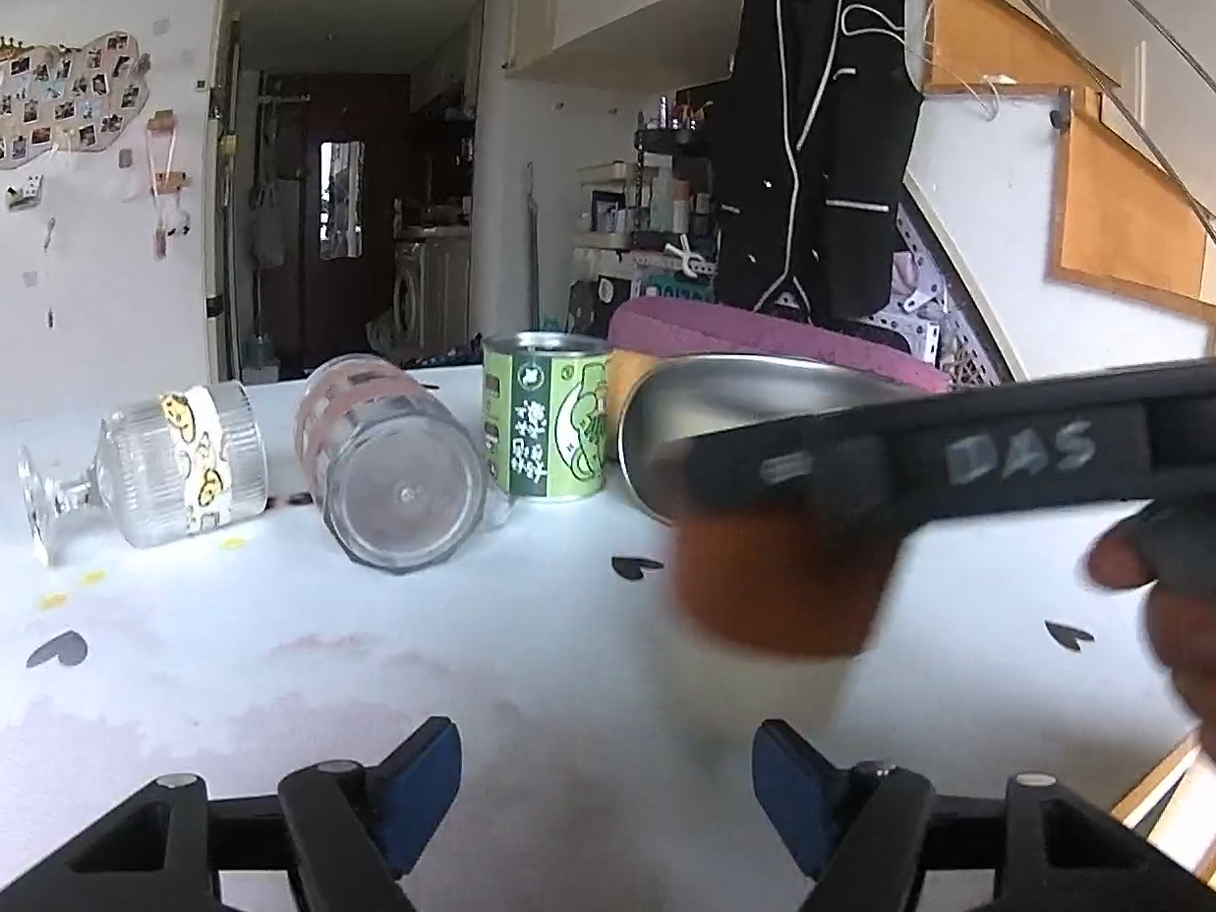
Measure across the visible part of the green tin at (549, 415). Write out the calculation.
Actual size ≈ 6.5 cm
Opposite edges: (484, 414), (606, 417)
Size in the image = √((606 − 484)² + (417 − 414)²) = 122 px
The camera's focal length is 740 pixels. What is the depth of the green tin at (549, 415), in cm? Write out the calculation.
Distance from the camera = focal length × actual size ÷ size in the image = 740 × 6.5 ÷ 122 = 39.4 cm
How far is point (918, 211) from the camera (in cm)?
88.3
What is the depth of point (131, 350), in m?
2.024
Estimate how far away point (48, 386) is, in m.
1.913
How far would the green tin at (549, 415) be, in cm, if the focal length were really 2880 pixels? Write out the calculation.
Distance from the camera = focal length × actual size ÷ size in the image = 2880 × 6.5 ÷ 122 = 153.4 cm
